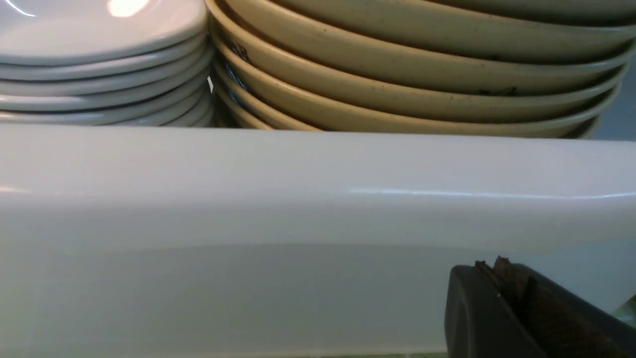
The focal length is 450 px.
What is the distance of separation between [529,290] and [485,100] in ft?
0.417

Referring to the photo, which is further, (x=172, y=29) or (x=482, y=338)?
(x=172, y=29)

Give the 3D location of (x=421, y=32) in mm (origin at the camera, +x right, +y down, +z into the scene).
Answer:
(42, -64, 188)

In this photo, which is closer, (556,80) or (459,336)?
(459,336)

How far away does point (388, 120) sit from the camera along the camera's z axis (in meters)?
0.210

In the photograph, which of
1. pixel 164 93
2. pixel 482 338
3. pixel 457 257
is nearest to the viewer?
pixel 482 338

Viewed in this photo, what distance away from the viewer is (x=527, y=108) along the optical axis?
0.217 m

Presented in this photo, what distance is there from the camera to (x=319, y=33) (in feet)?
0.641

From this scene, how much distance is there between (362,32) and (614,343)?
14.9cm

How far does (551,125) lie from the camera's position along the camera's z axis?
22.6 cm

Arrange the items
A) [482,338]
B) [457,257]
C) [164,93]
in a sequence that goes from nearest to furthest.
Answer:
[482,338], [457,257], [164,93]

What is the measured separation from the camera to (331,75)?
204 millimetres

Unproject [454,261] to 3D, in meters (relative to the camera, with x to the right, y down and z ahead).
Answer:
(0.049, 0.028, 0.163)

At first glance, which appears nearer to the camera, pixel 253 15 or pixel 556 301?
pixel 556 301

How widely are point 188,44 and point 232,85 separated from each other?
0.031 m

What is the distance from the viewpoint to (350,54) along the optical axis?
0.197 m

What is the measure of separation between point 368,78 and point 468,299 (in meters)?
0.128

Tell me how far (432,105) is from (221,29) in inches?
4.44

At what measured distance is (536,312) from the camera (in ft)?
0.307

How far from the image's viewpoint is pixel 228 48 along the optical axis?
23.0cm

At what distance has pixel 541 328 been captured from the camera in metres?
0.090

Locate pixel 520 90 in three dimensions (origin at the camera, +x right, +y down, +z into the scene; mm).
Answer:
(93, -44, 209)

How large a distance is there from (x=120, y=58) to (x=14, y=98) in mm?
49
